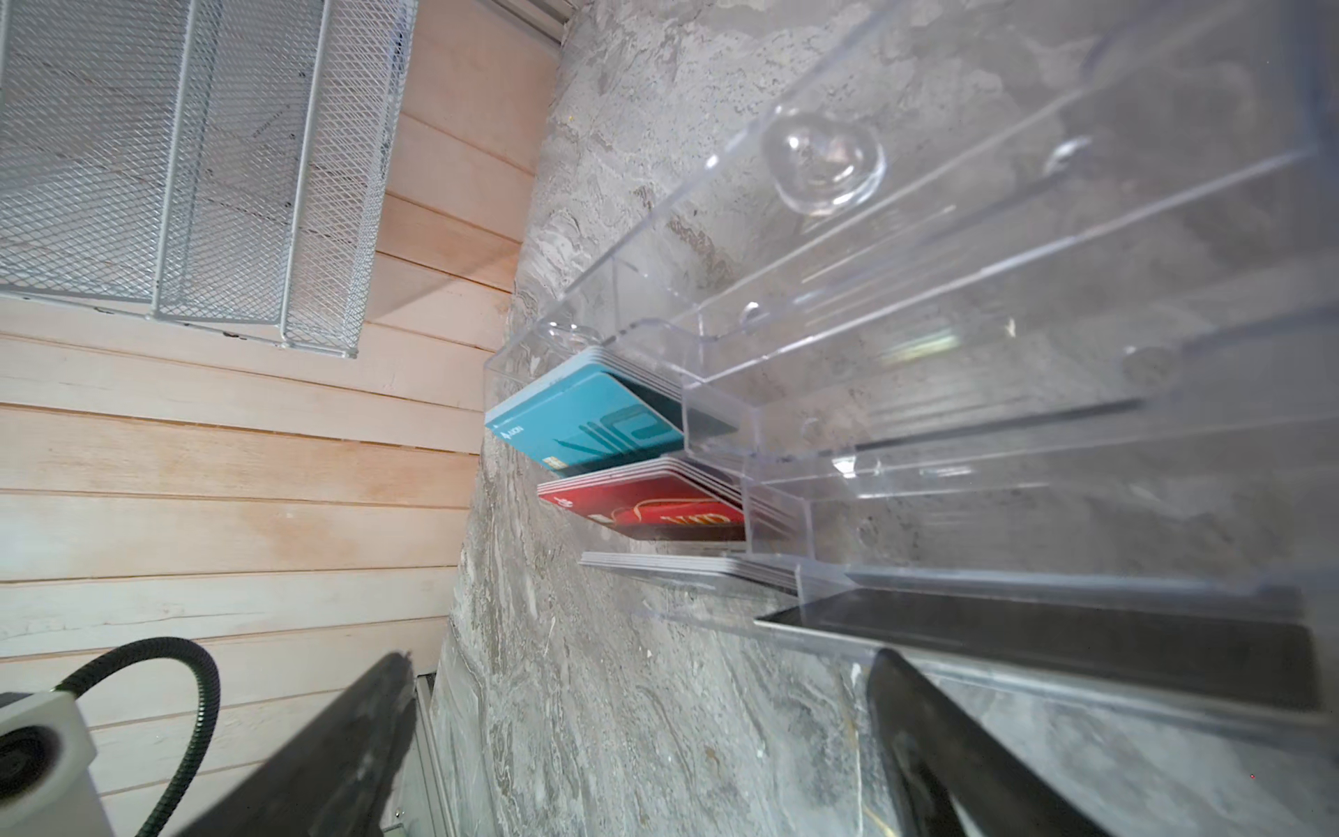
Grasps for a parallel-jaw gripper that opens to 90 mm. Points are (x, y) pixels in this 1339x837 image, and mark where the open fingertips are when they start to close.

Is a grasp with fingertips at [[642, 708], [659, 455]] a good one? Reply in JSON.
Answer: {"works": false, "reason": "finger_hits_object"}

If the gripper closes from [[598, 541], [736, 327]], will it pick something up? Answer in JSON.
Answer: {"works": false, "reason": "slips"}

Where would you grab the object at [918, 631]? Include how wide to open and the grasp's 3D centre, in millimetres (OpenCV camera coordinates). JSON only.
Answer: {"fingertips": [[644, 602], [669, 305]], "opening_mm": 85, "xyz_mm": [6, 11, 142]}

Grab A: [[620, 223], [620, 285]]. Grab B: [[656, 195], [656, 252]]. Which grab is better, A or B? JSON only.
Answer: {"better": "B", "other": "slips"}

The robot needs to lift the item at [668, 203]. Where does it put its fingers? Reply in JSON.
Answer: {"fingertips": [[667, 181], [667, 250]]}

